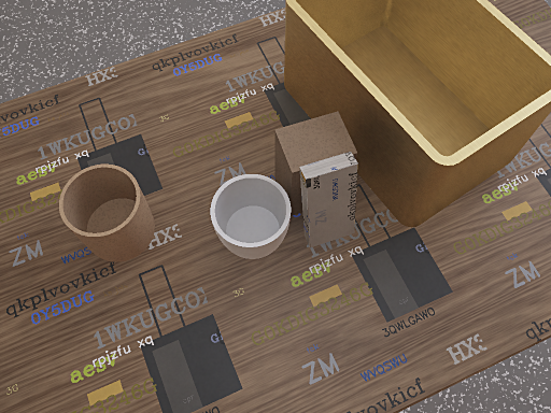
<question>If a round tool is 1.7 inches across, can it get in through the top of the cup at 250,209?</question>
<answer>yes</answer>
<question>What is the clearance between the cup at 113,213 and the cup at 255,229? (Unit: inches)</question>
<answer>around 2.6 inches</answer>
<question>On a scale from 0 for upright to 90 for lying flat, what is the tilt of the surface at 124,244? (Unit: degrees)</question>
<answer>around 1°</answer>
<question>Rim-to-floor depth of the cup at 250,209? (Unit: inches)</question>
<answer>around 2.1 inches</answer>
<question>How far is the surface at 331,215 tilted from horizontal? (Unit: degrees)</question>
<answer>around 75°</answer>
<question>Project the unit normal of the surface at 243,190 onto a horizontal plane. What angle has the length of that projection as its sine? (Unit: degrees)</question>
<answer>around 84°</answer>
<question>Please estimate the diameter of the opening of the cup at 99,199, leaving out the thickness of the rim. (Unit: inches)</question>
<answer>around 2.7 inches</answer>
